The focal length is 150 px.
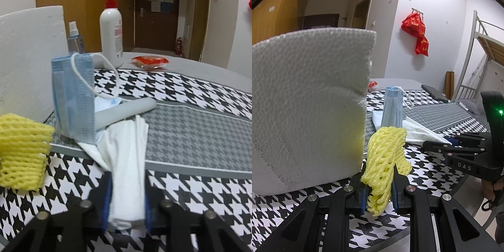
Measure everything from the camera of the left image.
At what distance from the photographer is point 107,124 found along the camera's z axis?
0.550 feet

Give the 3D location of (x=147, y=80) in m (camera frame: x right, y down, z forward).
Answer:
(0.043, -0.091, 0.277)

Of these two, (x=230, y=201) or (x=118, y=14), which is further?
(x=118, y=14)

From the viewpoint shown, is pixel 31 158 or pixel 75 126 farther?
pixel 75 126

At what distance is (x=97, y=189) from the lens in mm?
90

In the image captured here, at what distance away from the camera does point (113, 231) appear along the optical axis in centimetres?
9.3

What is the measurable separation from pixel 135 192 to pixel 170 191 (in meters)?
0.046

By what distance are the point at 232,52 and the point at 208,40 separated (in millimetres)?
662

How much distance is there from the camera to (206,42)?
4.731 ft

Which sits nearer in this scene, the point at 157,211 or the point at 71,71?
the point at 157,211

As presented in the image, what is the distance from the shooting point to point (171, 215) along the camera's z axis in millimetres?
66

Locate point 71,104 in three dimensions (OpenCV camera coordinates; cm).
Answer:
(-5.3, -2.1, 13.3)

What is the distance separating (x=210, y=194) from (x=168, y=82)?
22.1 centimetres

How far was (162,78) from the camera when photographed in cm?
28.4

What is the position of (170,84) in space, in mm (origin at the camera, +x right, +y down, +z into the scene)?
(87, -83, 267)

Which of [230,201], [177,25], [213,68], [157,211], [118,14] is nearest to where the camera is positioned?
[157,211]

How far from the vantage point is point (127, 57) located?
389 millimetres

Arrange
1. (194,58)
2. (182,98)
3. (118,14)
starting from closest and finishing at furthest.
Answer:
1. (182,98)
2. (118,14)
3. (194,58)

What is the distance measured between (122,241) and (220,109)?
238 millimetres

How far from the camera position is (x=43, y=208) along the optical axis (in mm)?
103

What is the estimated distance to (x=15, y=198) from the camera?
4.16 inches

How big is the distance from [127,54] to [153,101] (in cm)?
28.1

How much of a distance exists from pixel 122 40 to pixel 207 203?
0.347m
